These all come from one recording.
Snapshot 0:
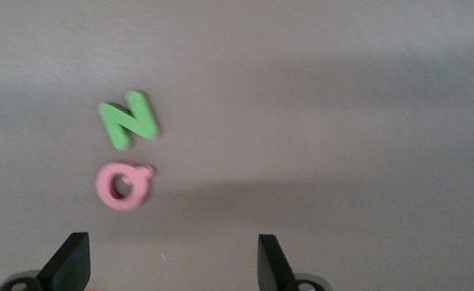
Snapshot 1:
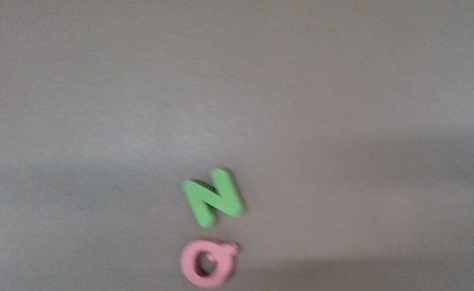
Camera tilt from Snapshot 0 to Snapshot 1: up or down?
Up.

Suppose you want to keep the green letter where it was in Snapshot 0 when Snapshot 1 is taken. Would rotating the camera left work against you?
Yes.

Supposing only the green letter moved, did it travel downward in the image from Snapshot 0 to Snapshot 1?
Yes.

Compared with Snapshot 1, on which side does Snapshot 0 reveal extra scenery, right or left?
Right.

